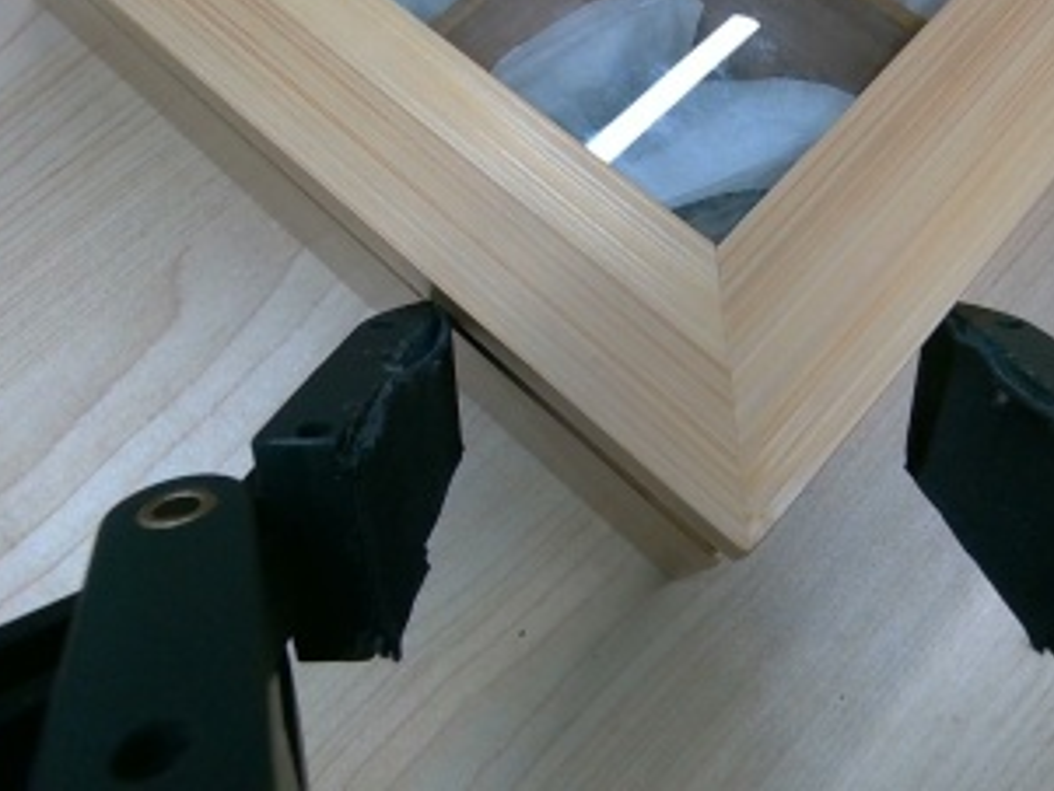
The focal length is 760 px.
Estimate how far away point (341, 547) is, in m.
0.074
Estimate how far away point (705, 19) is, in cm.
13.6
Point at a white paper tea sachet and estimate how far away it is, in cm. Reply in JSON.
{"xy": [590, 64], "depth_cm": 13.2}
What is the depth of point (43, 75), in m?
0.194
